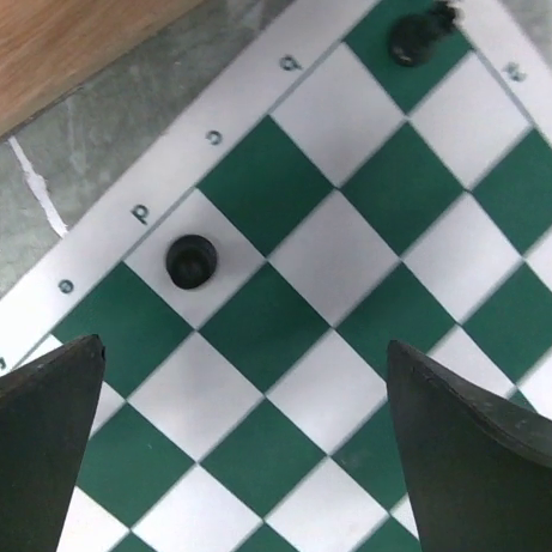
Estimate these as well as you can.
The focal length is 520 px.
> With the camera held level facing south, which way from centre lies the black pawn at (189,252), east or west?
A) west B) east
B
> With col = int(2 * x / width), which index would the black pawn get, column 0 or column 1?
A) column 0 B) column 1
A
> Going by the picture, should the board at (423,212) be shifted left or right to make it more off-centre?
A) left B) right
B
